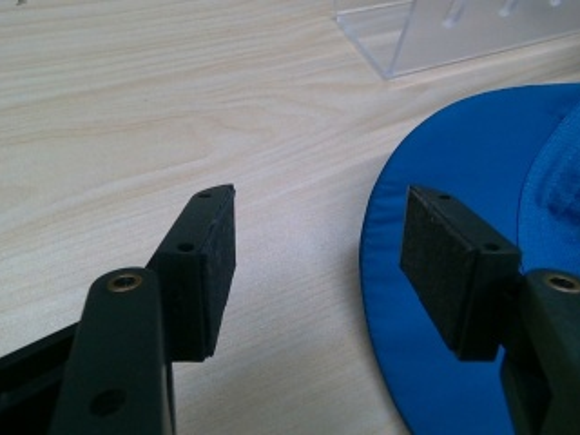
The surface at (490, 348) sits 0.081m from the camera.
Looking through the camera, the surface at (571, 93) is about 0.161m away.
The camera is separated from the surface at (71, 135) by 0.177m.
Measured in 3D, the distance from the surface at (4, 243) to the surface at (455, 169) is 0.172m.
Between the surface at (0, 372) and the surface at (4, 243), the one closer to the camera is the surface at (0, 372).
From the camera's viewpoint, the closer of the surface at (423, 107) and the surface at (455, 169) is the surface at (455, 169).
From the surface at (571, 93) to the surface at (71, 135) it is 0.217m.
